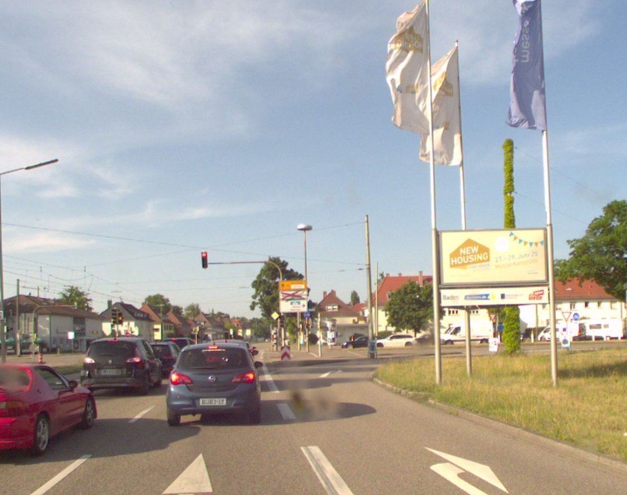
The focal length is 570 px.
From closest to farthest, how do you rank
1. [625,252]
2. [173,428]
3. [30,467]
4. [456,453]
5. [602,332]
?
[30,467]
[456,453]
[173,428]
[625,252]
[602,332]

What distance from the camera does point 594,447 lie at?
23.1ft

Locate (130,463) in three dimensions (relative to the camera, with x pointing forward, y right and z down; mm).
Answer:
(6816, -2300, 2678)

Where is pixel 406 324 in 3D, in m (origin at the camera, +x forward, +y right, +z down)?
(79.07, 13.19, 10.85)

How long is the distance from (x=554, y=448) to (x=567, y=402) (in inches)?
185

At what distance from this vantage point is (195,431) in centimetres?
911

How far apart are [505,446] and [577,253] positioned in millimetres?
52234

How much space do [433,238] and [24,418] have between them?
1167 centimetres

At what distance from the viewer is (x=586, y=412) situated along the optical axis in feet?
34.0

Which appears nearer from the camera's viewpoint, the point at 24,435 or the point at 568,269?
the point at 24,435

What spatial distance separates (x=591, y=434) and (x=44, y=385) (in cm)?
789

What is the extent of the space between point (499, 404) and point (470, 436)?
2712 millimetres

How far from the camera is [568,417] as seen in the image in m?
9.48

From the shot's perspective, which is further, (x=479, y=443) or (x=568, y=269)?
(x=568, y=269)

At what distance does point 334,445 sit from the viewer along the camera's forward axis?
7.85 m

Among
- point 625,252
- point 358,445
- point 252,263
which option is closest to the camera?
point 358,445

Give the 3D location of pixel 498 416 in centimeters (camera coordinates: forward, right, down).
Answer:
(982, 333, 299)

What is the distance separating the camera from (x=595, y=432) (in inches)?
316

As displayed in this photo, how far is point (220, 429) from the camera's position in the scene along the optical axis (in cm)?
942

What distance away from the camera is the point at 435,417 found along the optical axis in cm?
1061

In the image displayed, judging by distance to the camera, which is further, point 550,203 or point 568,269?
point 568,269

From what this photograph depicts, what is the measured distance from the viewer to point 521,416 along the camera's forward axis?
9360 millimetres

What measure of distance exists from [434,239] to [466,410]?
6.11 metres
